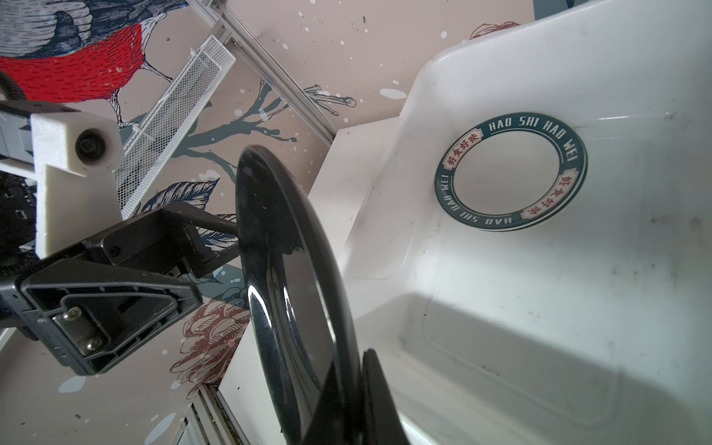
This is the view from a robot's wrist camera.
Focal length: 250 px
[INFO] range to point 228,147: 62 cm.
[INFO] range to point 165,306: 15 cm.
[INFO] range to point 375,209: 33 cm.
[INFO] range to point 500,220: 32 cm.
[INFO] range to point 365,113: 67 cm.
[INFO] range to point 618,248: 27 cm.
